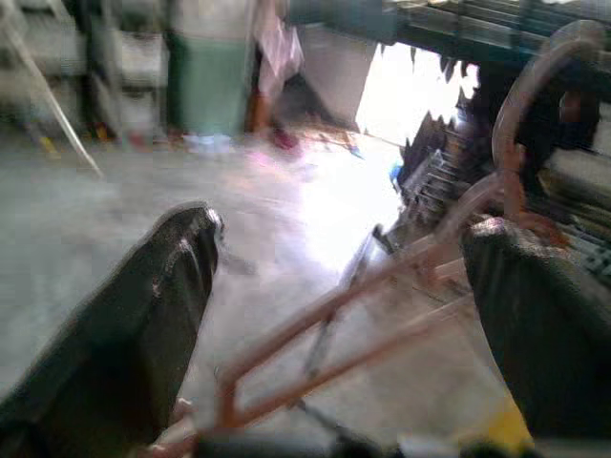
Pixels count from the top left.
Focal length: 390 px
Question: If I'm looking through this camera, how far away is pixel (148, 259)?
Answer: 7.4 cm

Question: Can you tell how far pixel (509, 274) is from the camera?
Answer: 8.1 cm

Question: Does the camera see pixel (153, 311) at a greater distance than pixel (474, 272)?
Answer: No

